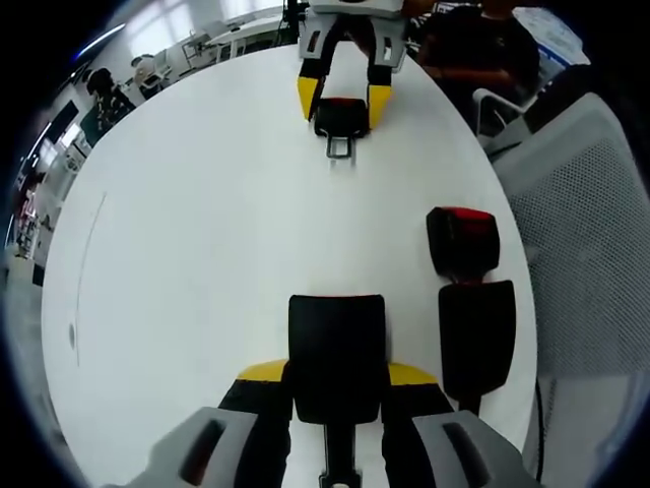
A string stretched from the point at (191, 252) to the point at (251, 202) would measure 6.9 centimetres.
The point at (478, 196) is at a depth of 17.1 centimetres.
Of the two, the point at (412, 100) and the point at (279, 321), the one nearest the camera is the point at (279, 321).
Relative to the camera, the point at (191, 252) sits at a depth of 15.7 centimetres.
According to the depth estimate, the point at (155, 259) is 15.6 centimetres from the camera.
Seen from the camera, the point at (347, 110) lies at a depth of 17.2 centimetres.
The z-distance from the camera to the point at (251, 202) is 16.9 centimetres.
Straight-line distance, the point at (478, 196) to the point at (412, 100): 16.5 centimetres.
